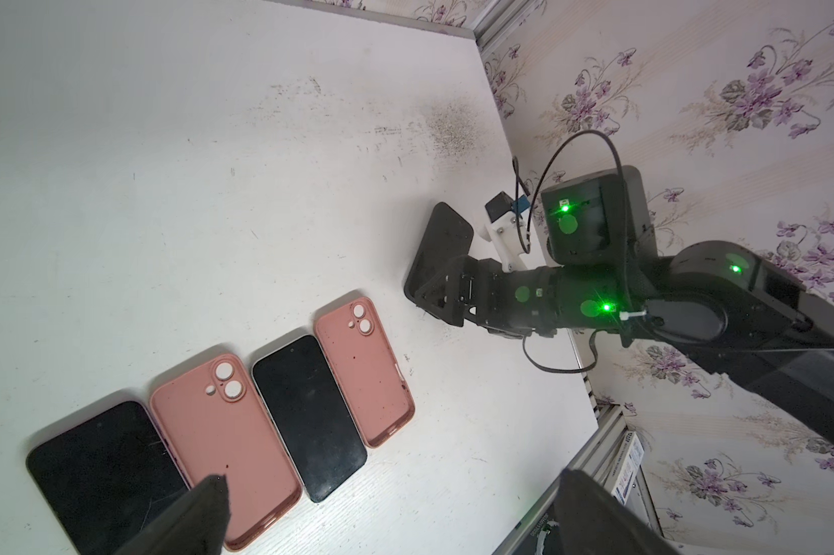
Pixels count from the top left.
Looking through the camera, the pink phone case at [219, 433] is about 30 cm away.
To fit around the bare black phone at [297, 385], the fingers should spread 7 cm.
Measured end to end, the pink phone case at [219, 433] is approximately 15 cm.
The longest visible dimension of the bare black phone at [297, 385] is 14 cm.
